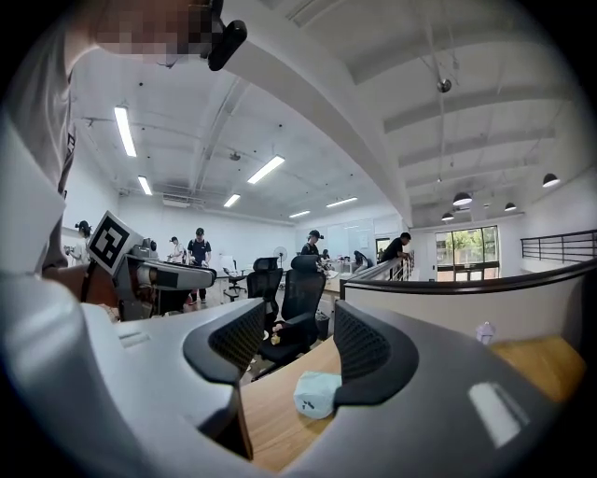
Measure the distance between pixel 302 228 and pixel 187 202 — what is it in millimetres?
4937

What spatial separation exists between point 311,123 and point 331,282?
299.5 centimetres

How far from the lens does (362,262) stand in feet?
15.774

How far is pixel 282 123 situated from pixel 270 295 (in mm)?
3093

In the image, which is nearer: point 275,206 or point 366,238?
point 366,238

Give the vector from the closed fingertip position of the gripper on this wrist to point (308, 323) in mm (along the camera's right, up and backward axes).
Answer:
(90, -700, -967)

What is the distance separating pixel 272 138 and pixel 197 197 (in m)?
3.728

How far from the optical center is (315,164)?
3933 millimetres

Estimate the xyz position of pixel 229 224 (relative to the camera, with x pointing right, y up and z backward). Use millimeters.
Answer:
(-2804, 403, -5435)

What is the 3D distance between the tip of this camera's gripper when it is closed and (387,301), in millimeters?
745

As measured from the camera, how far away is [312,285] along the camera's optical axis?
128.7 centimetres

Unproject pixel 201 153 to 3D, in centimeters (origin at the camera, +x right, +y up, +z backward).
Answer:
(-227.0, 188.4, -263.8)

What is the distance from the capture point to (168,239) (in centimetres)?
400.1

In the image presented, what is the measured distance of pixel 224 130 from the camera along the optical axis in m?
2.164

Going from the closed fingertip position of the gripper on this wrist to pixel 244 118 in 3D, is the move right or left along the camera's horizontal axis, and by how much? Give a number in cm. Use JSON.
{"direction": "left", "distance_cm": 101.8}

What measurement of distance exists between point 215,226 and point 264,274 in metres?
4.689

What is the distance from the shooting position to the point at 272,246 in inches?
249.46

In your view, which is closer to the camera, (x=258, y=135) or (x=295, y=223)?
(x=258, y=135)

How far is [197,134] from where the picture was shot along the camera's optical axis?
2.143 metres

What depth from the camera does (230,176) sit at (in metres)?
4.234

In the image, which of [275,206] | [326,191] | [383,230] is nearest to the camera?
[383,230]

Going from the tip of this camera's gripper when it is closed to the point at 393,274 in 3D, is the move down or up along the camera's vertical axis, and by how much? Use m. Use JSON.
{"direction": "down", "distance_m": 0.530}

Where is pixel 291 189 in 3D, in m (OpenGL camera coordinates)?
(-0.277, 1.773, -5.477)

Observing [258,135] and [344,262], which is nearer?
[258,135]

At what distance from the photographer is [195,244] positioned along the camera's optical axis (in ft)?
8.955

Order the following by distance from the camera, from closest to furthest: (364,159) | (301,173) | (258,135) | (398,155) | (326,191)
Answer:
1. (364,159)
2. (258,135)
3. (398,155)
4. (301,173)
5. (326,191)

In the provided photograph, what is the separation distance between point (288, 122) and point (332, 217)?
4.350 meters
